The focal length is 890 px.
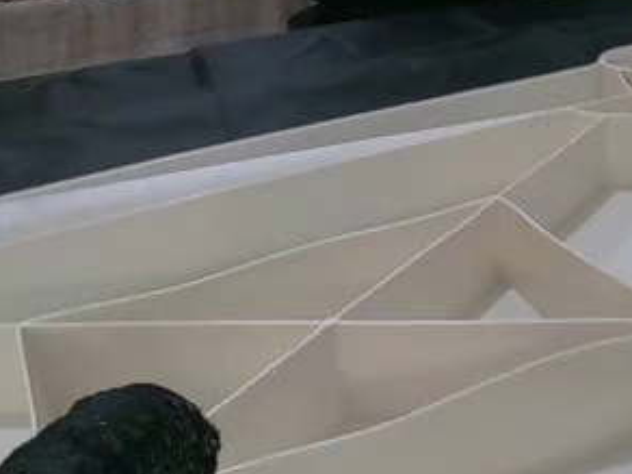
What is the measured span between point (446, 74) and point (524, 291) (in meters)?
0.31

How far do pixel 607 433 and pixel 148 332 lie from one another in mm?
126

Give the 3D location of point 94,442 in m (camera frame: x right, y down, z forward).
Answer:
(-0.020, 0.018, 0.080)

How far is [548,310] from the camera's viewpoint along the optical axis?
28.7cm

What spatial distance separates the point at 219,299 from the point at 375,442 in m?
0.12

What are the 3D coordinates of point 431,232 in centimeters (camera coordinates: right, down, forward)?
(4.1, -0.1, 31.2)

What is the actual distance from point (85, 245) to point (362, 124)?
121 millimetres

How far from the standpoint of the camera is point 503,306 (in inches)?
11.83

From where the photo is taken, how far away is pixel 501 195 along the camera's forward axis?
31.2 centimetres

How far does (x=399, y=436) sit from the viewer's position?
0.20 m

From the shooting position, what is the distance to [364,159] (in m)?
0.36

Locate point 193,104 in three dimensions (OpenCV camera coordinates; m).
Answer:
(-0.077, -0.084, 0.595)

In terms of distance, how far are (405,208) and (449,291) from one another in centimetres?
8.0

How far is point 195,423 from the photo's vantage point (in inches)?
3.88

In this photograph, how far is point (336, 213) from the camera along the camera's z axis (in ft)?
1.17

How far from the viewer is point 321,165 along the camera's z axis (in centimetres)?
35.5

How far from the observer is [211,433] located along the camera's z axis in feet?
0.34

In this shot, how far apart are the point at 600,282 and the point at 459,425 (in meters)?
0.08
